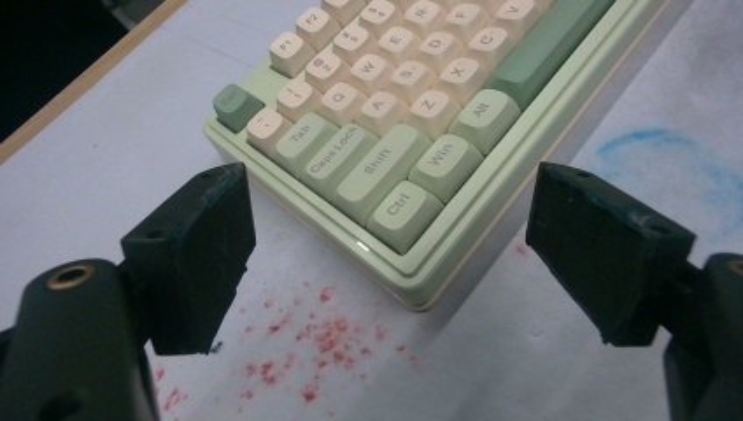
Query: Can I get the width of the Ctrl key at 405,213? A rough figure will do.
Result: The width of the Ctrl key at 405,213 is 2 cm.
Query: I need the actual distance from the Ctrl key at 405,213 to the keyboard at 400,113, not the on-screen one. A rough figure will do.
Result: Going straight from the Ctrl key at 405,213 to the keyboard at 400,113 covers 5 cm.
